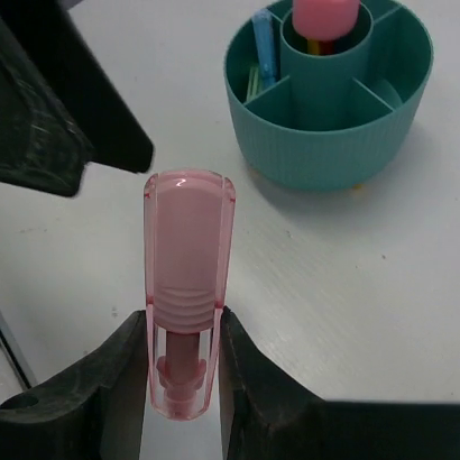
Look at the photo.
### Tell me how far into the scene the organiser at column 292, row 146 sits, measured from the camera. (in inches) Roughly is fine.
12 inches.

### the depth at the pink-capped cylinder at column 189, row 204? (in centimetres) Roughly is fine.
12 centimetres.

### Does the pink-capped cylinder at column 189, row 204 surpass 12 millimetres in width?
Yes.

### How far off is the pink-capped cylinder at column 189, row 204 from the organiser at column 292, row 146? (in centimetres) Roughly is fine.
21 centimetres.

